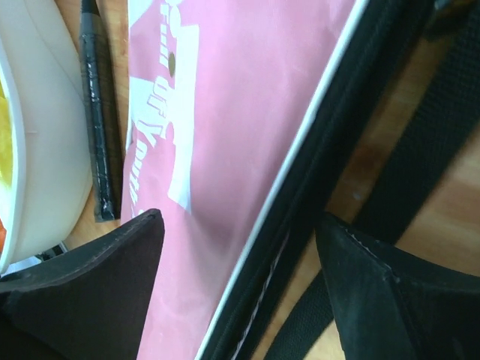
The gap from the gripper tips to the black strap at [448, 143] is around 9 centimetres.
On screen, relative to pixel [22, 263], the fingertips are higher.
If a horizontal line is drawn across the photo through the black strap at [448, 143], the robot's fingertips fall below it.
